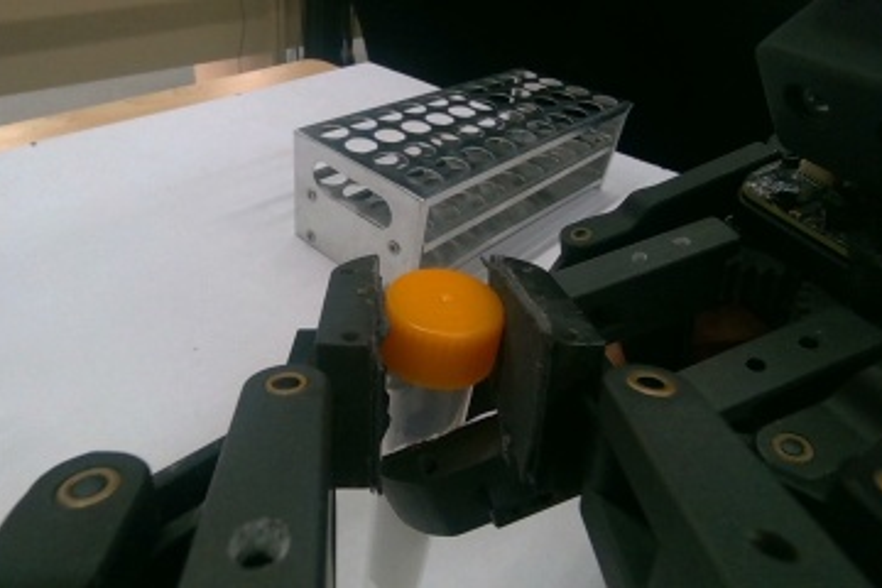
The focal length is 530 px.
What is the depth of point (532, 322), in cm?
8.4
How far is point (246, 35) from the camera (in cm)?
166.6
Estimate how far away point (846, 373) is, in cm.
9.3
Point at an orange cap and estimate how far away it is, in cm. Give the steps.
Pixel: (442, 305)
Endpoints: (391, 326), (501, 332)
Span in the image = √((501 - 391)² + (332 - 326)²) = 110 px
True span ≈ 2.0 cm
Distance = focal length × true span / span in the image = 530 × 2.0 / 110 = 9.6 cm
